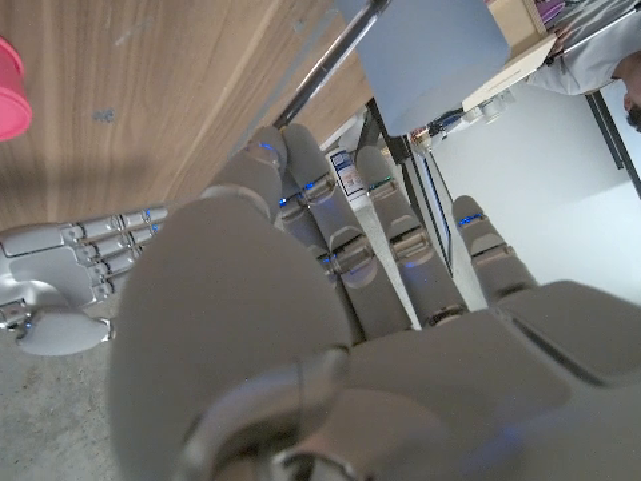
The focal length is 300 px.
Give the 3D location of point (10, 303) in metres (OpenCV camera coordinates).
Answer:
(-0.276, 0.052, 0.254)

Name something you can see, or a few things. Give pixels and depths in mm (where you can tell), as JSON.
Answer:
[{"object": "thin dark pen", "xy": [326, 60]}, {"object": "cup", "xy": [433, 48], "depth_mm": 189}]

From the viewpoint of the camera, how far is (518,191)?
6.511 ft

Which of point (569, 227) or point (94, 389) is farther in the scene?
point (569, 227)

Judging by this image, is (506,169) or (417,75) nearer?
(417,75)

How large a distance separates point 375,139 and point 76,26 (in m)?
0.669

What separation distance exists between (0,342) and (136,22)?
630mm

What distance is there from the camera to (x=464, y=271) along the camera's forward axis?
80.52 inches

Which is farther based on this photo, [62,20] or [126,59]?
[126,59]

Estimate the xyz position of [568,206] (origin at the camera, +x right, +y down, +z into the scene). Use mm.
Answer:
(1496, -185, 1837)

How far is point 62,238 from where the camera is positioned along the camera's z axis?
28.8 cm

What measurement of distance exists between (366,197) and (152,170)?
29.26 inches

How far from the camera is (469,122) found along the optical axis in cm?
192.6

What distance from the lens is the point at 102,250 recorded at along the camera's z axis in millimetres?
320

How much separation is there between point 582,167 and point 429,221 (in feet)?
5.179

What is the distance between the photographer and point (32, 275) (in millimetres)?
268

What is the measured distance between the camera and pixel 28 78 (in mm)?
242

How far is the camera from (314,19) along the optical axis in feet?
1.124
